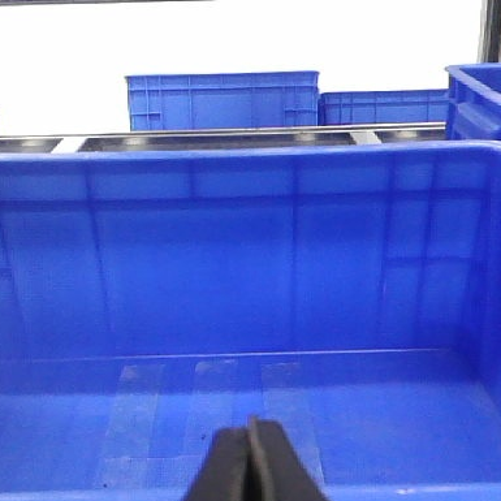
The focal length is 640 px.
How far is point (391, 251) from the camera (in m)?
0.437
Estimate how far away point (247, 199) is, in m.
0.419
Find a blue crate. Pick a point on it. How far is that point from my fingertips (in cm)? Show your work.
Where the fingertips would meet: at (249, 472), depth ~ 11.7 cm
Blue crate: at (271, 98), depth ~ 123.3 cm
Ahead = object depth - fingertip depth = 123.3 - 11.7 = 111.6 cm
Right of the fingertips ~ 4.8 cm
Down from the fingertips ~ -41.9 cm
Distance = sqrt(ahead**2 + right**2 + down**2) = sqrt(111.6**2 + 4.8**2 + (-41.9)**2) = 119.3 cm
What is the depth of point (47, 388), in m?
0.448
